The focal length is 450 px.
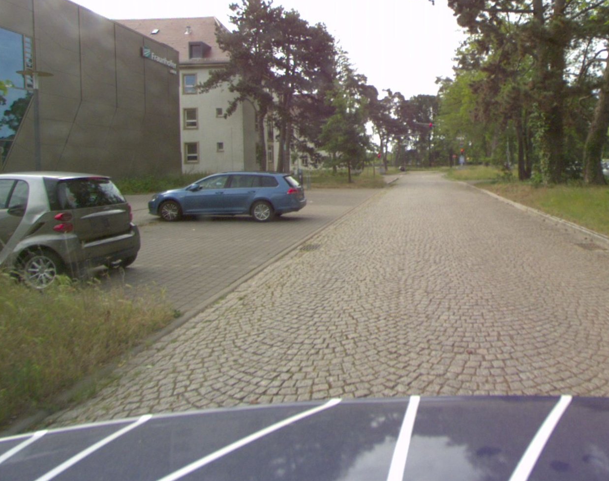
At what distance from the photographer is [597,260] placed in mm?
7001

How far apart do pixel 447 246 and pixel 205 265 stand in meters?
4.55

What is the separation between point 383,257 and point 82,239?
4.53 meters

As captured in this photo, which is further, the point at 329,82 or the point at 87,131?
the point at 329,82

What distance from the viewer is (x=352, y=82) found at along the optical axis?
73075 millimetres

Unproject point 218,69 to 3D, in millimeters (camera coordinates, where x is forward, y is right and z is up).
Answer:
(46172, -8292, 17111)

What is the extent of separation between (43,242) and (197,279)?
2.07 meters

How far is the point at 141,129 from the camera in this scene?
3095 cm

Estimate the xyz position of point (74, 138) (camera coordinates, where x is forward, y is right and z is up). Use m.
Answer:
(25.76, -11.24, 5.36)

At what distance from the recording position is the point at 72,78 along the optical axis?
82.8ft

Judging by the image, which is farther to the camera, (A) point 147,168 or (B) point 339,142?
(B) point 339,142

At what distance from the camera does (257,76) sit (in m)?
40.4

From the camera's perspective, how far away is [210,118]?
47.2 metres

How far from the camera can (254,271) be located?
832 centimetres

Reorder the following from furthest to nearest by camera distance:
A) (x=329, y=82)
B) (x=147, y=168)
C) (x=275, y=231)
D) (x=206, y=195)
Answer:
(x=329, y=82)
(x=147, y=168)
(x=206, y=195)
(x=275, y=231)

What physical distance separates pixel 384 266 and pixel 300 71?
45433 mm

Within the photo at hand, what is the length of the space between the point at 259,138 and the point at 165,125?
59.5 feet

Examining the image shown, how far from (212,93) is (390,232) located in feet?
131

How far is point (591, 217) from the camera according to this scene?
9.69m

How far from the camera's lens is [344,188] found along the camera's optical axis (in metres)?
32.1

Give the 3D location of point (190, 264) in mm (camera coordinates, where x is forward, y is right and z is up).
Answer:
(9000, -1928, -378)

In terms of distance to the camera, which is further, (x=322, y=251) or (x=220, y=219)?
(x=220, y=219)

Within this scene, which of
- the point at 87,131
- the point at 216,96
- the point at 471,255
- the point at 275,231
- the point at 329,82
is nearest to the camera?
the point at 471,255
